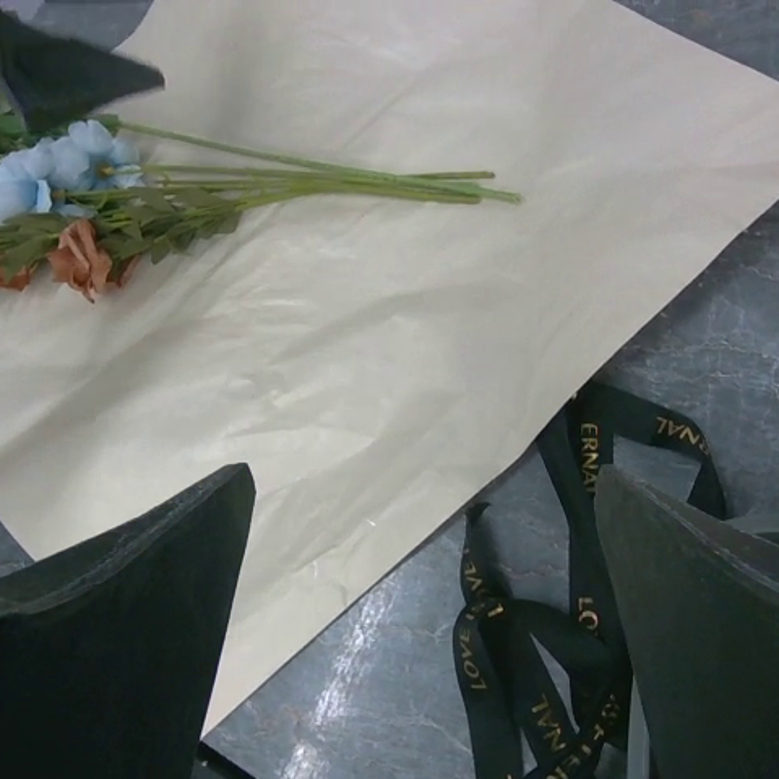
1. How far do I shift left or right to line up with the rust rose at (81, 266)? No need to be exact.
left: 0.24 m
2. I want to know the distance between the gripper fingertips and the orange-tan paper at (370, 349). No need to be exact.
0.28 m
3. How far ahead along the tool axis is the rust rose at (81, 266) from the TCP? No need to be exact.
0.28 m
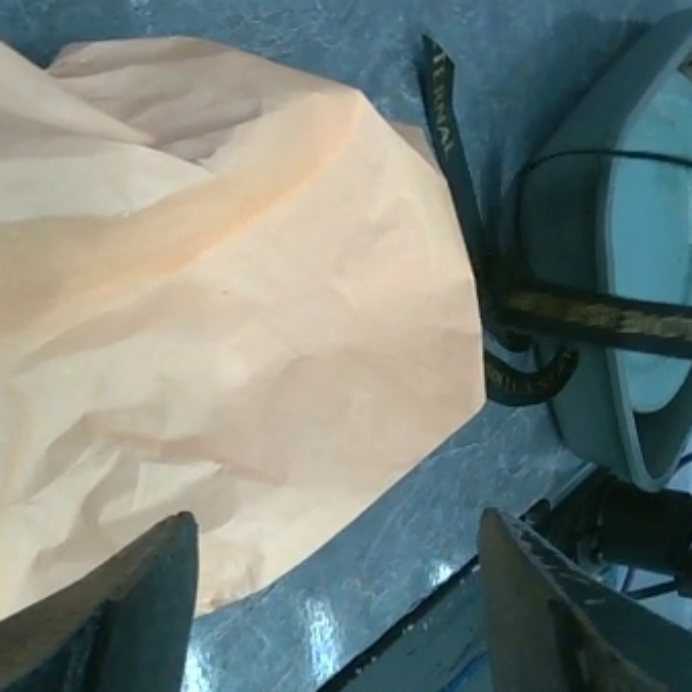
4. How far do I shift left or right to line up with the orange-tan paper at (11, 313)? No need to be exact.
left: 0.08 m
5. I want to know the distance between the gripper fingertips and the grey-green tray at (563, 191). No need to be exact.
0.33 m
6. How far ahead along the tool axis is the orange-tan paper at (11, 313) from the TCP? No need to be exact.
0.06 m
